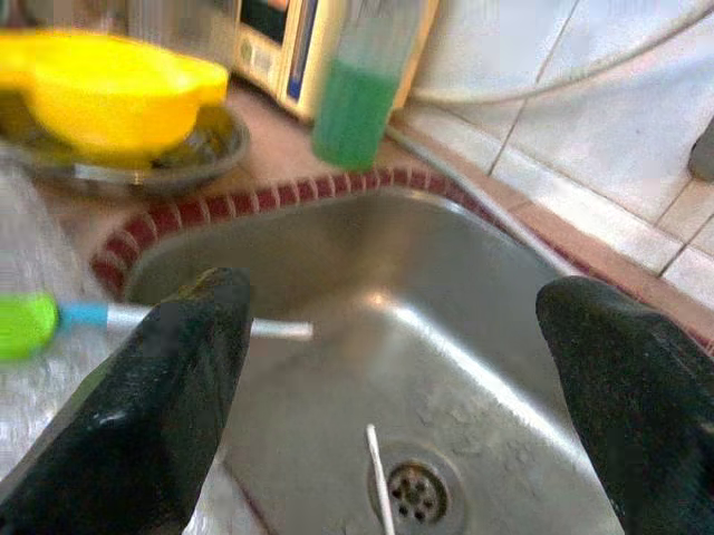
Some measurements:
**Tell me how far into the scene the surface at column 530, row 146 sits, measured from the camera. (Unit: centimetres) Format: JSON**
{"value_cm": 44.8}

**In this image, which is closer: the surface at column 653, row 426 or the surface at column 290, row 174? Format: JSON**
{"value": "surface at column 653, row 426"}

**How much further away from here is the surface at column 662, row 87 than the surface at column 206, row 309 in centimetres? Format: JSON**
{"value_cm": 29.1}

